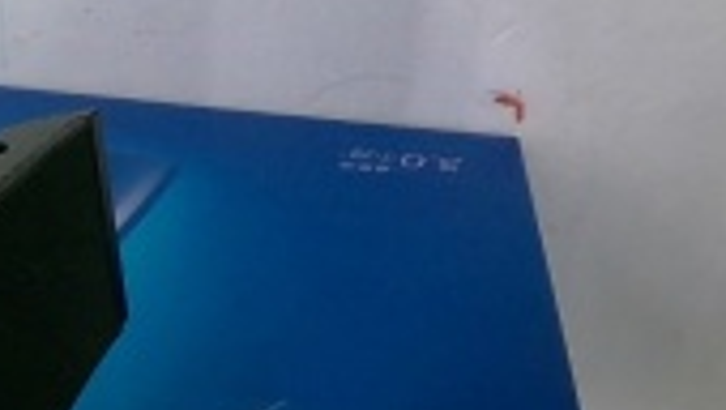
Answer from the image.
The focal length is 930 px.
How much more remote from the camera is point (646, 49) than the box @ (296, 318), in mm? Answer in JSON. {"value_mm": 88}
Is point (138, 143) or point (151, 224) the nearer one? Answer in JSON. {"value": "point (151, 224)"}
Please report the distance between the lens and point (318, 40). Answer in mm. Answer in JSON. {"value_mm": 274}
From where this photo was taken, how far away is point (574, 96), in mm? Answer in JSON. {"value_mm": 276}
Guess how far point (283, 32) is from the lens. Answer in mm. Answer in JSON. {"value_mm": 274}
